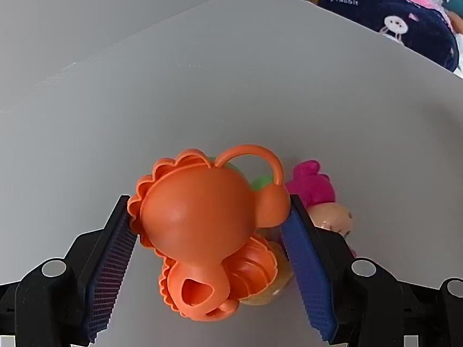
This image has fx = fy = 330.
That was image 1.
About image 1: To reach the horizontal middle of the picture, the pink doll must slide left.
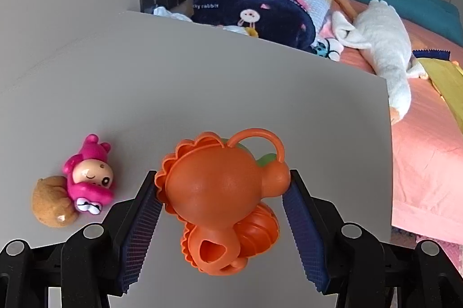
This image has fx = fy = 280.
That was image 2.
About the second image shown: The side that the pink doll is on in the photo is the left.
